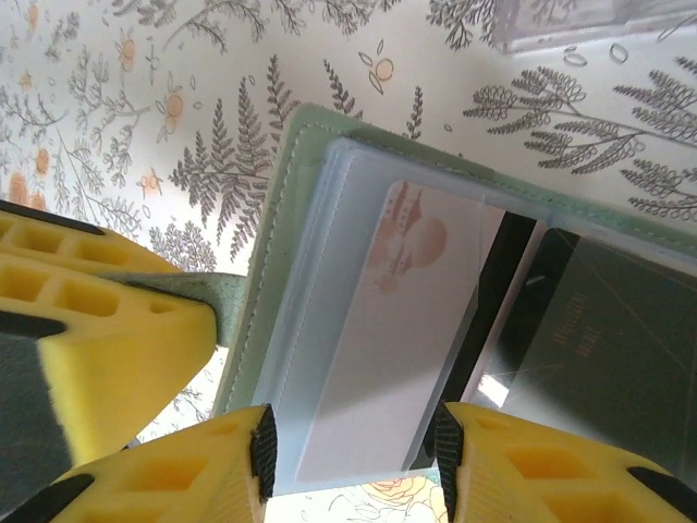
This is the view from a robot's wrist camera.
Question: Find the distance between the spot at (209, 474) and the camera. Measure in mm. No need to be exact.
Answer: ~63 millimeters

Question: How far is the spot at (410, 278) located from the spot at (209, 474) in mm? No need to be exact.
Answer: ~60 millimeters

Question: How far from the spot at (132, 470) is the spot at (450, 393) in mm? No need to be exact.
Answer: ~86 millimeters

